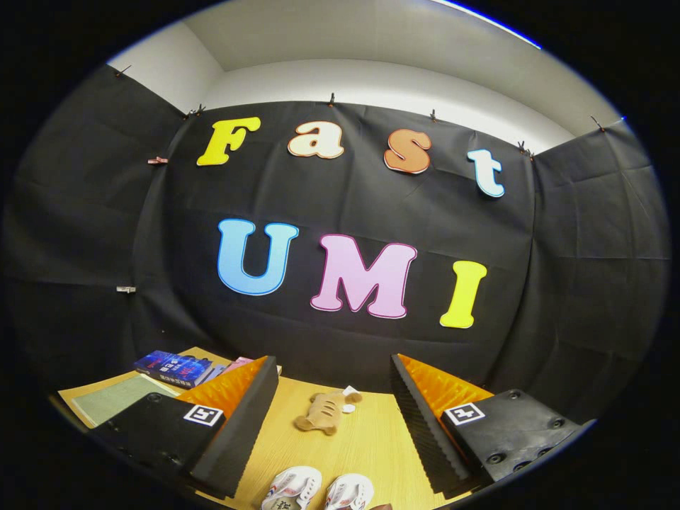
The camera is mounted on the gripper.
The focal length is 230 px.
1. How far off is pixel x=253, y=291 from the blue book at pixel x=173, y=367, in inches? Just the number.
17.9
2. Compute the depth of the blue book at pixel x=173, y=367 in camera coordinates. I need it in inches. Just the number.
20.2
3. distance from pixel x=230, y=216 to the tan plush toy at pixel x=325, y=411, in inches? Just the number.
34.3
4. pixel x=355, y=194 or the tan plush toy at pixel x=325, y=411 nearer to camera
tan plush toy at pixel x=325, y=411
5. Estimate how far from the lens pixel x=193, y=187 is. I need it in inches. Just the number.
35.7
